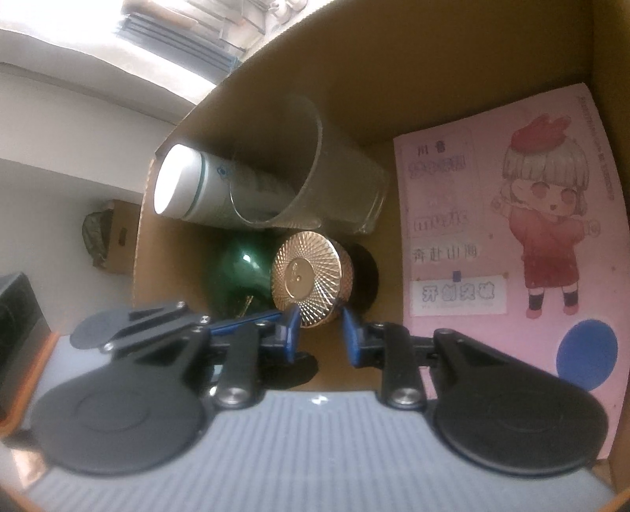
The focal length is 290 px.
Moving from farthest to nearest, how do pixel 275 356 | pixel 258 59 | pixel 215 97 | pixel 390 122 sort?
1. pixel 390 122
2. pixel 215 97
3. pixel 258 59
4. pixel 275 356

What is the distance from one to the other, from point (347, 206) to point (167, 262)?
0.153 meters

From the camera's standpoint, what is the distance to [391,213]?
0.622 feet

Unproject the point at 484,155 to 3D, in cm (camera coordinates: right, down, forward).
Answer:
(9.5, -5.3, 14.6)

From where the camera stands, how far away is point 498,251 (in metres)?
0.138

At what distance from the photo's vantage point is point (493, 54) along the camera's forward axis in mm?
96

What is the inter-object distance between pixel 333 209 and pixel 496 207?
92 mm

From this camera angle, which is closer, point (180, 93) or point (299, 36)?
point (299, 36)

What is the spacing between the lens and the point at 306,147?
19.1 cm

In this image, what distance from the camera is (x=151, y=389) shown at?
0.177 feet

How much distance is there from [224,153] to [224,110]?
0.152 feet

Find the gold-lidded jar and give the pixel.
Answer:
(311,280)

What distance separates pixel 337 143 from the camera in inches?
5.66

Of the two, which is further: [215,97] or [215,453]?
[215,97]

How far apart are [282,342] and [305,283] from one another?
2.26 inches

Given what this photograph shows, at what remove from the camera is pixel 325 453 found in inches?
1.68

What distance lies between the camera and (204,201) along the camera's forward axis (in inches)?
7.25

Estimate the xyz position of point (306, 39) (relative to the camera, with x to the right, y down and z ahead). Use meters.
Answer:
(-0.006, -0.088, 0.103)
